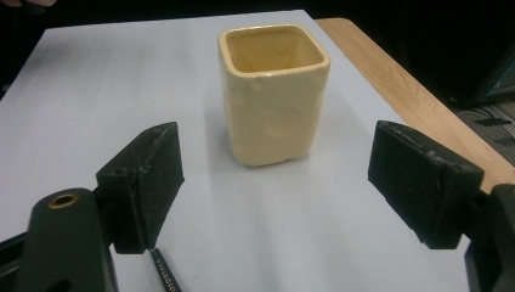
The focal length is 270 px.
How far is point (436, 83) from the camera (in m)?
1.311
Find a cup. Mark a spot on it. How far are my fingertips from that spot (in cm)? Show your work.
Where the fingertips would meet: at (277, 161), depth ≈ 11.2 cm
Cup: at (273, 91), depth ≈ 20.0 cm
Forward = object depth - fingertip depth = 20.0 - 11.2 = 8.8 cm
Right of the fingertips ≈ 0.4 cm
Down from the fingertips ≈ -4.7 cm
Distance = √(forward² + right² + down²) = √(8.8² + 0.4² + (-4.7)²) = 10.0 cm
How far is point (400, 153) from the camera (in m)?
0.083
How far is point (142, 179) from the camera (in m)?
0.071
